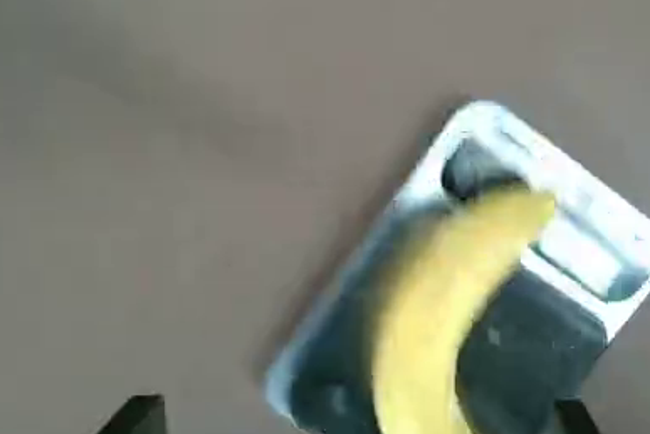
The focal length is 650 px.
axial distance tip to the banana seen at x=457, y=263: 17.4 cm
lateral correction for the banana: 3.6 cm right
